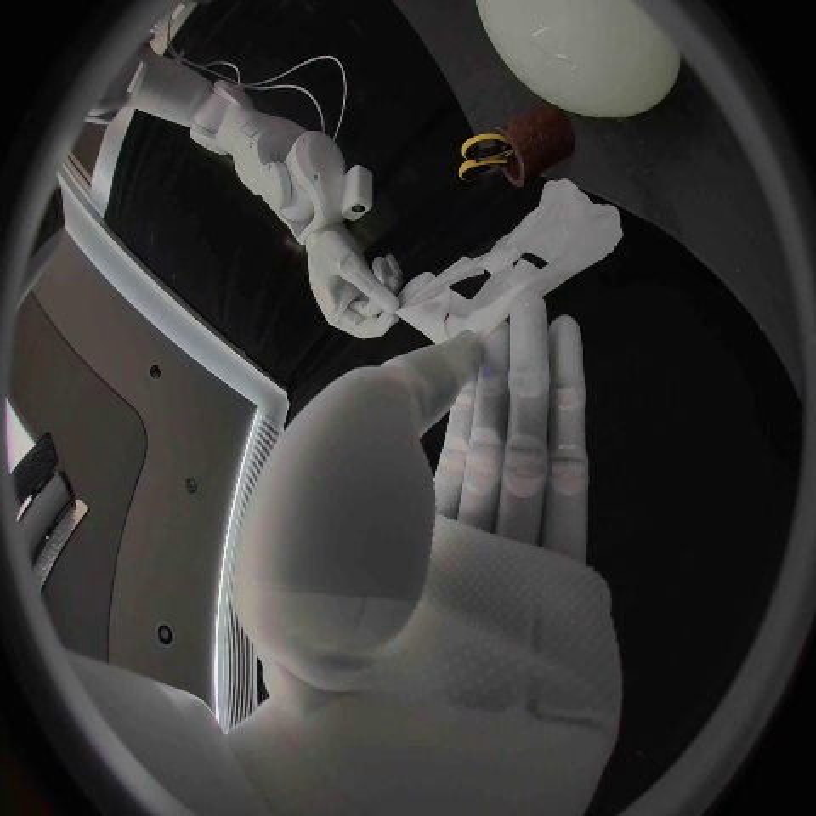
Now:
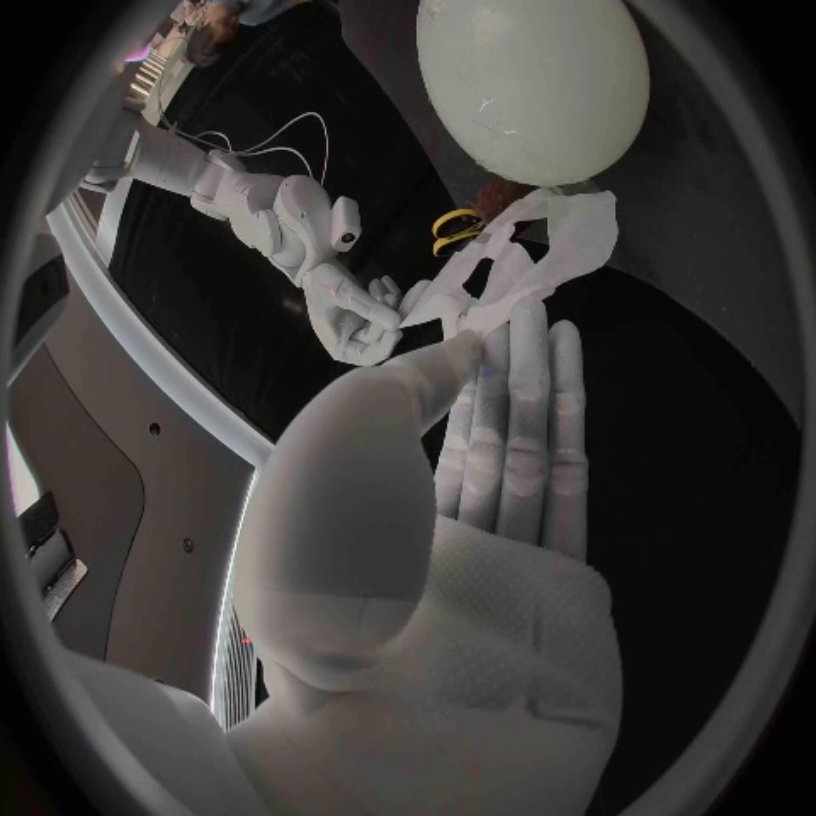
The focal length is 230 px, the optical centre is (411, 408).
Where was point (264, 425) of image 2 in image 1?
[265, 365]
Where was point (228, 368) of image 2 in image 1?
[229, 307]
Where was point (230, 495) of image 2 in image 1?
[232, 433]
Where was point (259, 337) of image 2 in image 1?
[261, 275]
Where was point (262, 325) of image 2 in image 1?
[264, 263]
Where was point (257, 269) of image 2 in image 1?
[259, 207]
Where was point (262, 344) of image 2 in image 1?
[264, 282]
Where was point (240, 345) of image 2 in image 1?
[241, 284]
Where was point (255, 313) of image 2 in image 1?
[257, 251]
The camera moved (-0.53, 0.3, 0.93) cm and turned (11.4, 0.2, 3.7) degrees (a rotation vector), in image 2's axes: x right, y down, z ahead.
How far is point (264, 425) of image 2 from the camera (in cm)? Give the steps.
Match in image 1: (265, 365)
Lens distortion: too large to triangulate
Estimated depth: about 114.5 cm
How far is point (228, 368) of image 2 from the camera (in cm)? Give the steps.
Match in image 1: (229, 307)
Lens distortion: too large to triangulate
Estimated depth: about 95.7 cm
